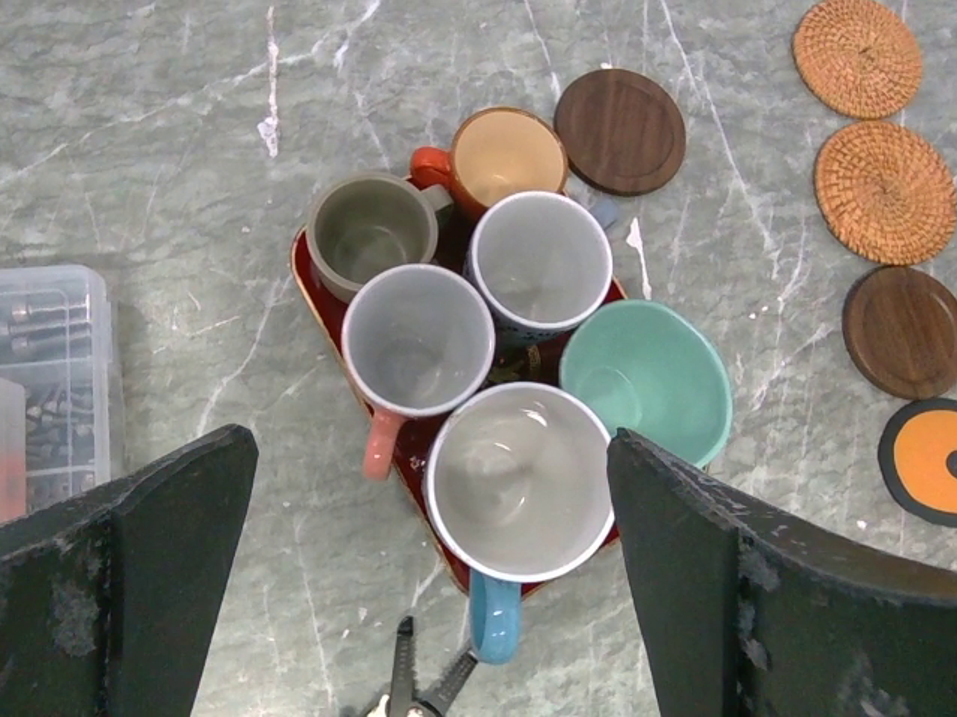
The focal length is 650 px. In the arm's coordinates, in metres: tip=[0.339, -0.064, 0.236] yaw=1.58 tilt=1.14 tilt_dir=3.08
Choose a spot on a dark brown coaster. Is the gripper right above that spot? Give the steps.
Dark brown coaster: pixel (616, 121)
Spot straight below the gripper: (383, 488)
Offset right in the image ≈ 0.142 m
Offset up in the image ≈ 0.239 m
Image right, in the arm's axes = (cos(yaw), sin(yaw)) = (cos(1.58), sin(1.58)) = (-0.009, 1.000)
Image up, in the arm's axes = (-sin(yaw), cos(yaw)) = (-1.000, -0.009)
Move = offset right × image right + offset up × image up = 0.142 × (-0.009, 1.000) + 0.239 × (-1.000, -0.009) = (-0.240, 0.140) m
Goal = tip + move = (0.339, -0.064) + (-0.240, 0.140) = (0.099, 0.076) m
Distance to move = √((-0.240)² + 0.140²) = 0.278 m
Lined up (within 0.02 m)? 0.278 ≥ 0.02, so no
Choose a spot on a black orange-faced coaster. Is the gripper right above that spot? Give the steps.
Black orange-faced coaster: pixel (942, 448)
Spot straight below the gripper: (383, 488)
Offset right in the image ≈ 0.358 m
Offset up in the image ≈ 0.032 m
Image right, in the arm's axes = (cos(yaw), sin(yaw)) = (cos(1.58), sin(1.58)) = (-0.009, 1.000)
Image up, in the arm's axes = (-sin(yaw), cos(yaw)) = (-1.000, -0.009)
Move = offset right × image right + offset up × image up = 0.358 × (-0.009, 1.000) + 0.032 × (-1.000, -0.009) = (-0.035, 0.358) m
Goal = tip + move = (0.339, -0.064) + (-0.035, 0.358) = (0.304, 0.294) m
Distance to move = √((-0.035)² + 0.358²) = 0.360 m
Lined up (within 0.02 m)? 0.360 ≥ 0.02, so no
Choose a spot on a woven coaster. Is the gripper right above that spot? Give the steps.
Woven coaster: pixel (881, 177)
Spot straight below the gripper: (383, 488)
Offset right in the image ≈ 0.336 m
Offset up in the image ≈ 0.219 m
Image right, in the arm's axes = (cos(yaw), sin(yaw)) = (cos(1.58), sin(1.58)) = (-0.009, 1.000)
Image up, in the arm's axes = (-sin(yaw), cos(yaw)) = (-1.000, -0.009)
Move = offset right × image right + offset up × image up = 0.336 × (-0.009, 1.000) + 0.219 × (-1.000, -0.009) = (-0.222, 0.334) m
Goal = tip + move = (0.339, -0.064) + (-0.222, 0.334) = (0.117, 0.270) m
Distance to move = √((-0.222)² + 0.334²) = 0.401 m
Lined up (within 0.02 m)? 0.401 ≥ 0.02, so no
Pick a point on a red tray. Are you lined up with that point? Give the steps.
Red tray: pixel (532, 364)
Spot straight below the gripper: (383, 488)
Offset right in the image ≈ 0.085 m
Offset up in the image ≈ 0.074 m
Image right, in the arm's axes = (cos(yaw), sin(yaw)) = (cos(1.58), sin(1.58)) = (-0.009, 1.000)
Image up, in the arm's axes = (-sin(yaw), cos(yaw)) = (-1.000, -0.009)
Move = offset right × image right + offset up × image up = 0.085 × (-0.009, 1.000) + 0.074 × (-1.000, -0.009) = (-0.075, 0.084) m
Goal = tip + move = (0.339, -0.064) + (-0.075, 0.084) = (0.264, 0.020) m
Distance to move = √((-0.075)² + 0.084²) = 0.113 m
Lined up (within 0.02 m)? 0.113 ≥ 0.02, so no
